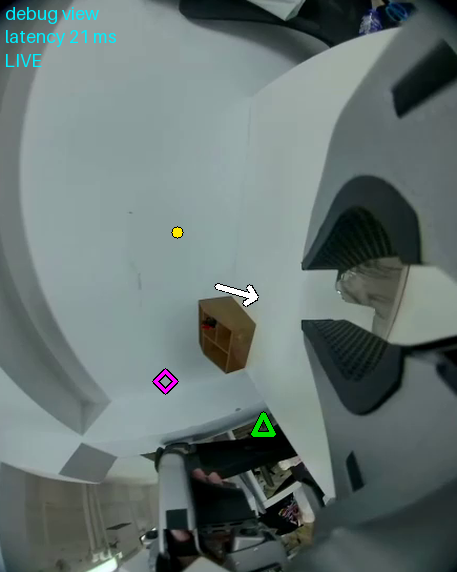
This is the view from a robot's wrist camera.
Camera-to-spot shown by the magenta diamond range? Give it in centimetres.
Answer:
~62.2 centimeters.
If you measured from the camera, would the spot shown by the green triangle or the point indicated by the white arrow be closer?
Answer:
The point indicated by the white arrow.
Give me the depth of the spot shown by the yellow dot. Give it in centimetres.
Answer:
~39.1 centimeters.
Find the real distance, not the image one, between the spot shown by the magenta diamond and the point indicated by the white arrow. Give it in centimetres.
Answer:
~57.5 centimeters.
